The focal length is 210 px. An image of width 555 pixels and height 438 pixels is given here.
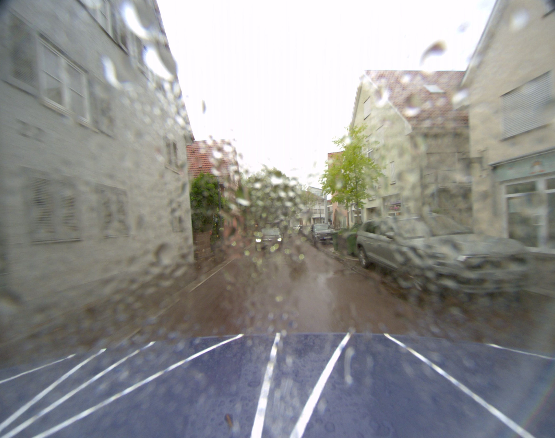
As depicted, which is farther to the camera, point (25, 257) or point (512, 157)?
point (512, 157)

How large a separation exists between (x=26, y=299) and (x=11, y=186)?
1.79 metres

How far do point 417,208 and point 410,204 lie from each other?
41 centimetres

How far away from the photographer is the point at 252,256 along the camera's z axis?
1188 cm

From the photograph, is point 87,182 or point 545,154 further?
point 545,154

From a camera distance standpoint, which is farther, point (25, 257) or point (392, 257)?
point (392, 257)

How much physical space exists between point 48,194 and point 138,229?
2.46 m

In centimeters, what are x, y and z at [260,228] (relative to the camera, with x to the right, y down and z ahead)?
(-384, 228, 4642)

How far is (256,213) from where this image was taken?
34.5 meters

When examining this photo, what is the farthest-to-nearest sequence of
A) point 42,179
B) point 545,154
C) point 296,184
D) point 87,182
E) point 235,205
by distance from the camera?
point 296,184 > point 235,205 > point 545,154 > point 87,182 > point 42,179

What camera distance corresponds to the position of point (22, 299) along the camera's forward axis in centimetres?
329

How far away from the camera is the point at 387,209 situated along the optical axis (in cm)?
1450

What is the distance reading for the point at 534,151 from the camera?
20.0ft

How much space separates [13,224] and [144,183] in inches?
142

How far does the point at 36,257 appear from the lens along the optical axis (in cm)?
355

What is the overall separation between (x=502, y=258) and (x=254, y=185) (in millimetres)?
41365

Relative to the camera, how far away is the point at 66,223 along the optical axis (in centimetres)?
408

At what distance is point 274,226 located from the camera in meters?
43.0

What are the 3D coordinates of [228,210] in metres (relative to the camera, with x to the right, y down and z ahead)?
(-4.12, -0.67, 17.60)

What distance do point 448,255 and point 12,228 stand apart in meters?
7.13

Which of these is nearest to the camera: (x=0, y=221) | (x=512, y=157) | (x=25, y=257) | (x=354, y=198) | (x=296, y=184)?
(x=0, y=221)

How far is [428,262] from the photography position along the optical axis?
12.5ft

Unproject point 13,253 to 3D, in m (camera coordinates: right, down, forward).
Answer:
(-4.07, 0.54, 3.25)
